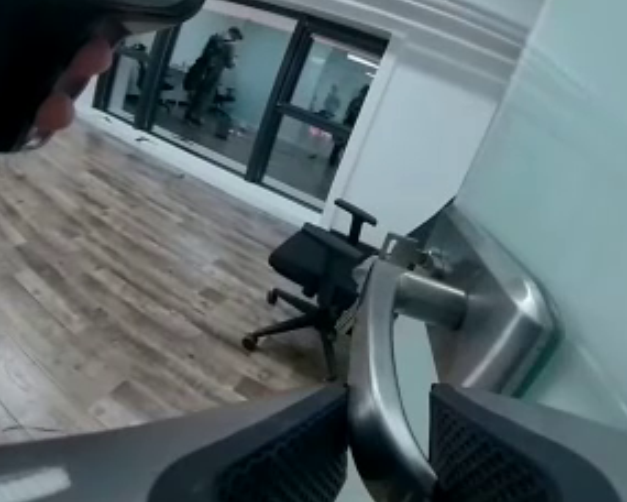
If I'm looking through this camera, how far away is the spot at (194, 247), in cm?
203
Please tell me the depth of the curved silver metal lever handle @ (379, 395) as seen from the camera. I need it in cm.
10
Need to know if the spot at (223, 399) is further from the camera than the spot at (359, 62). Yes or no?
No
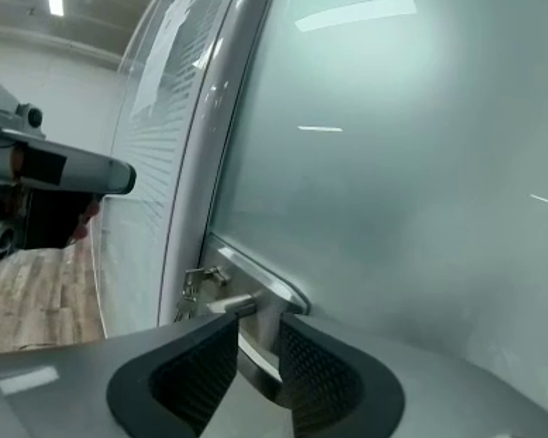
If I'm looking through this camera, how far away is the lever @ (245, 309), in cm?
19
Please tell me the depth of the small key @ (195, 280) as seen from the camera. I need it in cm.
24
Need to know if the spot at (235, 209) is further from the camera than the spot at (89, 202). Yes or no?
Yes
